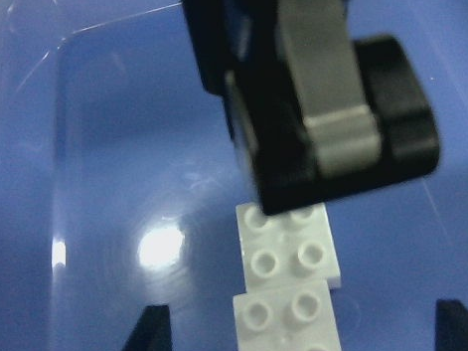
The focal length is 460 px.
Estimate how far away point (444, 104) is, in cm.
19.9
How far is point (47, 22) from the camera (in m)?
0.24
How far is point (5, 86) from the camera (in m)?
0.21
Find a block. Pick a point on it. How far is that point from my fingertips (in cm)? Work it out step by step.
Where the fingertips would meet: pixel (300, 315), depth ≈ 16.0 cm
Block: pixel (289, 348), depth ≈ 14.3 cm
Ahead = object depth − fingertip depth = 14.3 − 16.0 = -1.7 cm
Right of the fingertips ≈ -0.5 cm
Down from the fingertips ≈ 0.4 cm
Straight-line distance = √(ahead² + right² + down²) = √((-1.7)² + (-0.5)² + 0.4²) = 1.8 cm
